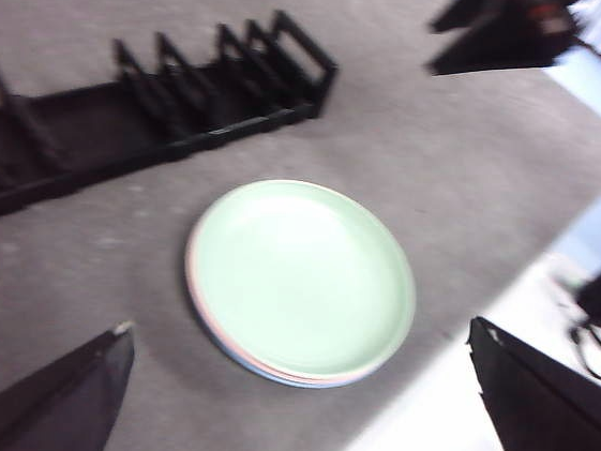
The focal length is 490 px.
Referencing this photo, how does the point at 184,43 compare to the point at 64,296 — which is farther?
the point at 184,43

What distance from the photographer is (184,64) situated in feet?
1.784

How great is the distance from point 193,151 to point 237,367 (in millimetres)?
244

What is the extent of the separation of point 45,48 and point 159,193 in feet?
0.803

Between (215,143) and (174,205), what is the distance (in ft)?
0.319

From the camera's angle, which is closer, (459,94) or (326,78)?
(326,78)

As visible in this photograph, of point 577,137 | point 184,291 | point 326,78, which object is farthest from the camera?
point 577,137

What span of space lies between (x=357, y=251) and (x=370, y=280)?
0.034 metres

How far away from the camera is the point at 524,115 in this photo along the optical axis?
0.804 metres

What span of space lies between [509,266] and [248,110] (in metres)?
0.365

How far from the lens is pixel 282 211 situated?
0.506 m

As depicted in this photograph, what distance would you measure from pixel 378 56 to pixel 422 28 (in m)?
0.167

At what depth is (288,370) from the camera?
39.7cm

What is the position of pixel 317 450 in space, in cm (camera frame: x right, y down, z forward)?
(1.4, 17.7, 38.7)

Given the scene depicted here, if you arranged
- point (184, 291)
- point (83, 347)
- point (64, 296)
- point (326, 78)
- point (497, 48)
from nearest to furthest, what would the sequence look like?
point (83, 347), point (497, 48), point (64, 296), point (184, 291), point (326, 78)

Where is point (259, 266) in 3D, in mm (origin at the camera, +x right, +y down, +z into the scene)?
(-39, 39, 466)

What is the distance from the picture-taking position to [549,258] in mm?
605

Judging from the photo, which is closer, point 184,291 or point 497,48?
point 497,48

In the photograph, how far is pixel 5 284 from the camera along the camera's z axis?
1.289 feet

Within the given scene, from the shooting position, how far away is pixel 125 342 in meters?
0.120

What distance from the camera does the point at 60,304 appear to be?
1.298 ft

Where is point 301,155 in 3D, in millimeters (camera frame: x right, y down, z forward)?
(1, -85, 588)

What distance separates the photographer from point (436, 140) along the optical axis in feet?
2.251
